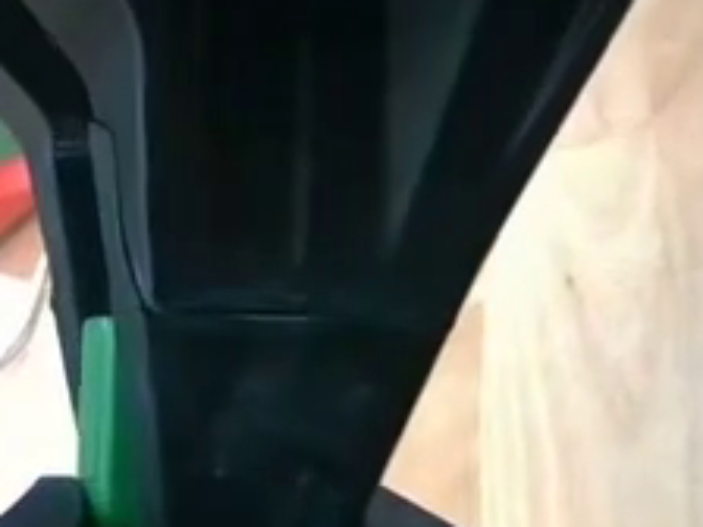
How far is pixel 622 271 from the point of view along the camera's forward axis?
0.276 metres

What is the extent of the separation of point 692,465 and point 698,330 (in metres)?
0.034

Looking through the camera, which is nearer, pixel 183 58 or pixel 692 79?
pixel 183 58

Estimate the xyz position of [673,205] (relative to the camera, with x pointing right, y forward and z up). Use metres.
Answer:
(0.077, 0.280, 0.013)

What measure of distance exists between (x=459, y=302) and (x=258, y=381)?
0.019 metres

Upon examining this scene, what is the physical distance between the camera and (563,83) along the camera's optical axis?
9.2cm

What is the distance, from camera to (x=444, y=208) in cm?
9.0

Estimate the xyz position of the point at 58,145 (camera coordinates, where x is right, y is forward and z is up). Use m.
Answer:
(-0.033, 0.113, 0.014)

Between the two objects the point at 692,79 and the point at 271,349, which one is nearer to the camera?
the point at 271,349

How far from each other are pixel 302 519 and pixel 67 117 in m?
0.053

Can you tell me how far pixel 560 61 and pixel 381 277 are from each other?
0.075 feet

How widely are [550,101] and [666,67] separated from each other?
9.06 inches

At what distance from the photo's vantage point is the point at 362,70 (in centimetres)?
8.7

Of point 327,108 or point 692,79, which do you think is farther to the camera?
point 692,79

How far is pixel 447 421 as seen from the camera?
0.895ft

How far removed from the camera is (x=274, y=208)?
0.278ft

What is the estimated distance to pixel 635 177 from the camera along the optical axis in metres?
0.291

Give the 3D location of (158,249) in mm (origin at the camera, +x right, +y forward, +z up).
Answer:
(-16, 81, 1)

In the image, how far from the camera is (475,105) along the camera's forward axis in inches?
3.49

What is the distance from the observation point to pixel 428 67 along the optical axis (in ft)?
0.287

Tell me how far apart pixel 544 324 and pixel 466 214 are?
0.625ft
